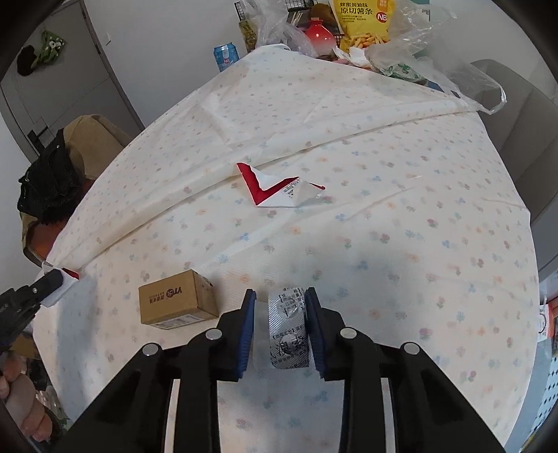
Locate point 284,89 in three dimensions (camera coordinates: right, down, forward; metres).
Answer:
(0.010, -0.271, 0.319)

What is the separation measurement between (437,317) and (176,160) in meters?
0.321

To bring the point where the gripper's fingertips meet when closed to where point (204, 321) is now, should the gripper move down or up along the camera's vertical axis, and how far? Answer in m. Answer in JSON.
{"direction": "down", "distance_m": 0.020}

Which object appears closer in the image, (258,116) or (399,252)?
(399,252)

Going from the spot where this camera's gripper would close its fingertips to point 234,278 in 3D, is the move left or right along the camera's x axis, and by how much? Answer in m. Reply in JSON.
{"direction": "left", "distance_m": 0.032}

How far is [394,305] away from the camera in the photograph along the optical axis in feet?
0.380

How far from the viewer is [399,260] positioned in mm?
130

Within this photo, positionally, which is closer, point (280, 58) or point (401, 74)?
point (401, 74)

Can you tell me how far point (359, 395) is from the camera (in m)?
0.048

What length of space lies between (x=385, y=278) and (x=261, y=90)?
0.378 m

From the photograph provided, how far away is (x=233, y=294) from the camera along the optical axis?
5.57 inches

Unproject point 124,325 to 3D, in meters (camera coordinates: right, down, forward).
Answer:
(-0.136, 0.076, 0.141)

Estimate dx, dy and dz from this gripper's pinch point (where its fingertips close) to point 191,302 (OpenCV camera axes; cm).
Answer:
(-5.0, 0.0, -1.8)

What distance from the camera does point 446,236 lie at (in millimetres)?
130

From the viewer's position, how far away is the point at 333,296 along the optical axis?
128 millimetres

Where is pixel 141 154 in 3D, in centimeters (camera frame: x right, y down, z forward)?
(-24.6, -15.2, 30.5)

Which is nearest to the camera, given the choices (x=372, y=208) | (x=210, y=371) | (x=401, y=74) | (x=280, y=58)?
(x=210, y=371)

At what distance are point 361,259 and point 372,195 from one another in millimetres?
60

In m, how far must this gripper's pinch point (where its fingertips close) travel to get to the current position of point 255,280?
0.024

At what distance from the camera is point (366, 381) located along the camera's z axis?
0.174 ft

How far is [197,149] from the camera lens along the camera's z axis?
0.820 ft

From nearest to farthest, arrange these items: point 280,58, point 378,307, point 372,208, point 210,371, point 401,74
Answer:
1. point 210,371
2. point 378,307
3. point 372,208
4. point 401,74
5. point 280,58

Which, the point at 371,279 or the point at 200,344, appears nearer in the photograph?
the point at 200,344

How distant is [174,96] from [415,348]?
152.6 centimetres

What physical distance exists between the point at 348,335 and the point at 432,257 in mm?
99

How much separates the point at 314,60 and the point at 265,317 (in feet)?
1.456

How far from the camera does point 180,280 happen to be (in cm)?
11.8
